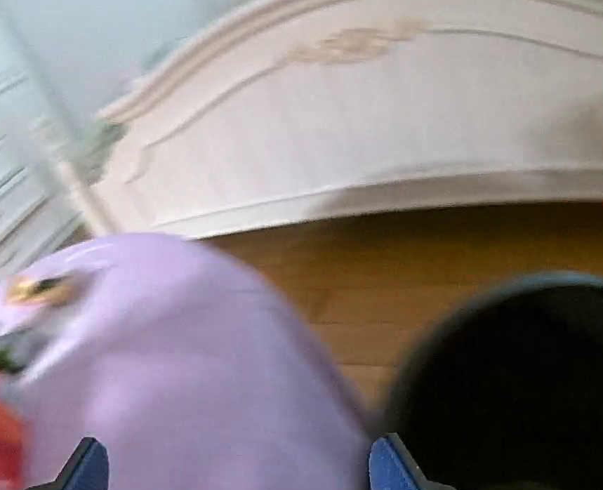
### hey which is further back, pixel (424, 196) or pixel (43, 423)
pixel (424, 196)

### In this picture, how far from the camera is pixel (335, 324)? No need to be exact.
~1.01 meters

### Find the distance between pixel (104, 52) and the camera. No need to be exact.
~2.52 meters

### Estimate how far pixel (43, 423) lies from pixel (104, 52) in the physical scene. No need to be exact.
~2.97 meters

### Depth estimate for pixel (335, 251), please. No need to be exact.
~1.25 meters

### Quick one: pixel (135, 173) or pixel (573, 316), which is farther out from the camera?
pixel (135, 173)

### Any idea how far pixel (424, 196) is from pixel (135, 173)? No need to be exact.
~0.80 meters

